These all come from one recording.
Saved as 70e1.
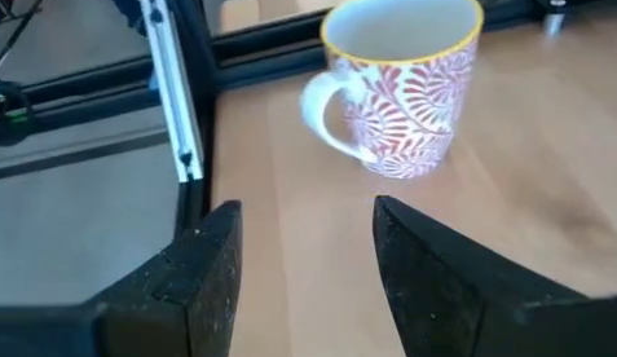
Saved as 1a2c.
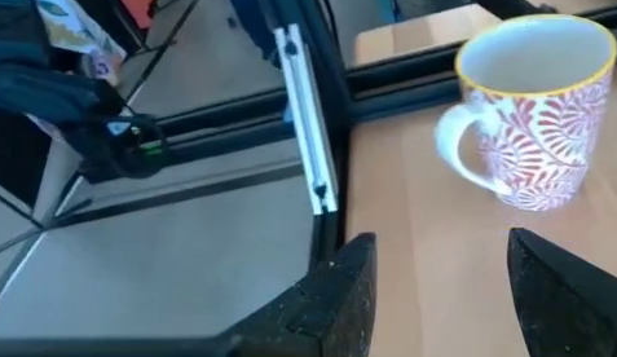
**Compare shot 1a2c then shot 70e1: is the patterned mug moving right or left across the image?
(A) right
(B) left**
(B) left

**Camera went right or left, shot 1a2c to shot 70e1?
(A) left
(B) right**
(B) right

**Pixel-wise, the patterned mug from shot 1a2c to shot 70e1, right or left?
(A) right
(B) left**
(B) left

